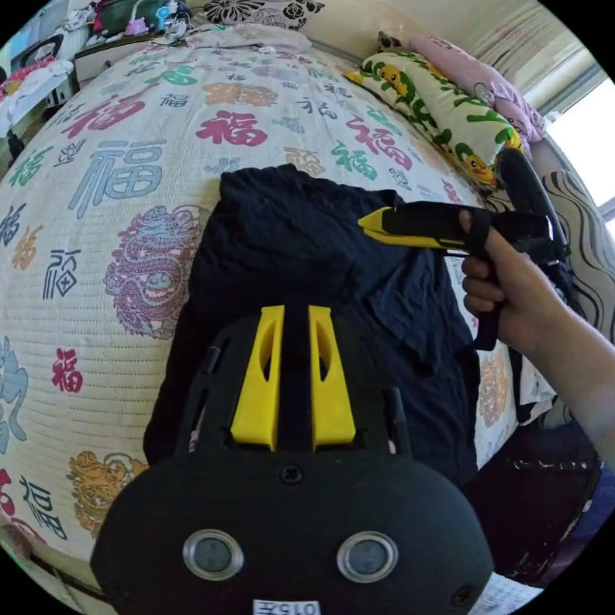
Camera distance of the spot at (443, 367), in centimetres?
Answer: 27.8 centimetres.
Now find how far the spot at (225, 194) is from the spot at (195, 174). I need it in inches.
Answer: 2.5 inches.
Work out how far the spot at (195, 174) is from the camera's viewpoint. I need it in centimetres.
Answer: 22.6 centimetres.
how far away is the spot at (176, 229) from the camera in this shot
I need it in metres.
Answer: 0.200 metres.
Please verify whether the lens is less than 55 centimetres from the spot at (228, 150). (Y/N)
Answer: Y.
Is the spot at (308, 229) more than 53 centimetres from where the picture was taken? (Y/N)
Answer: N.
